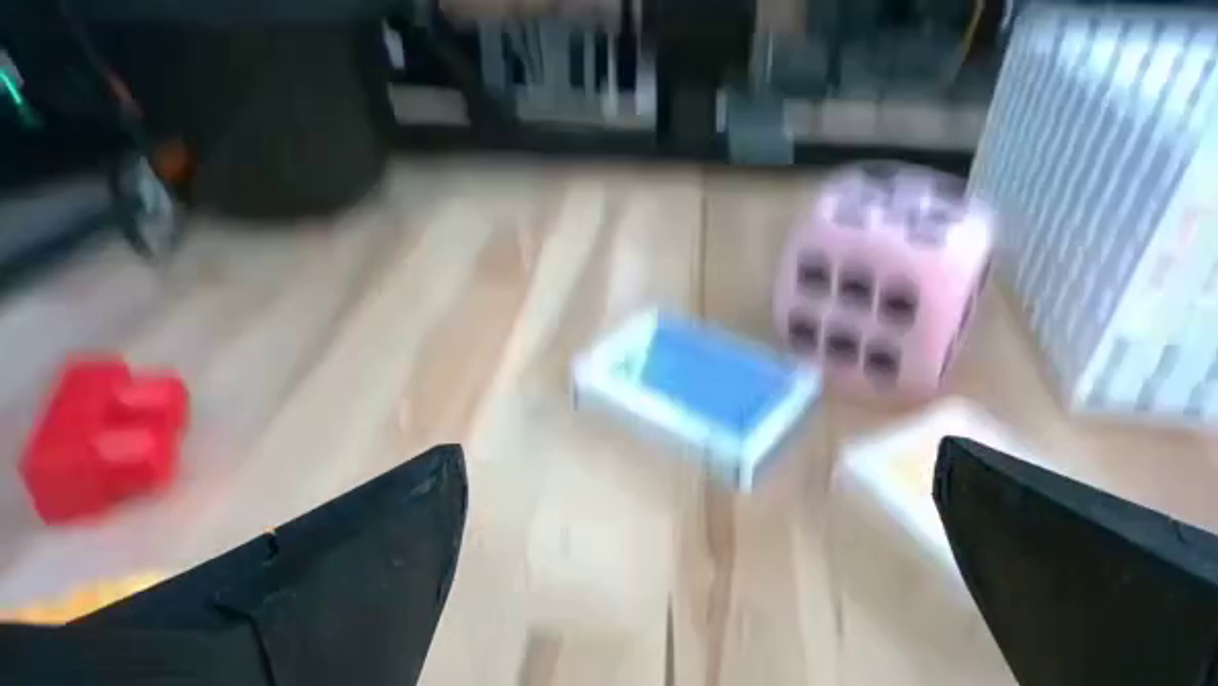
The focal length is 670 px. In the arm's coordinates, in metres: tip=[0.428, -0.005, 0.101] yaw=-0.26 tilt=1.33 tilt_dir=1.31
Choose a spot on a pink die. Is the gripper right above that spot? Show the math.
Pink die: at (888, 255)
Spot straight below the gripper: below the image
Error right in the image ~ 0.085 m
Error up in the image ~ 0.172 m
Image right, in the arm's axes = (cos(yaw), sin(yaw)) = (cos(-0.26), sin(-0.26)) = (0.966, -0.257)
Image up, in the arm's axes = (-sin(yaw), cos(yaw)) = (0.257, 0.966)
Move = error right * image right + error up * image up = 0.085 * (0.966, -0.257) + 0.172 * (0.257, 0.966) = (0.126, 0.144) m
Target = tip + move = (0.428, -0.005) + (0.126, 0.144) = (0.554, 0.139) m
Distance to move = sqrt(0.126**2 + 0.144**2) = 0.191 m
Lined up (within 0.02 m)? 0.191 >= 0.02, so no
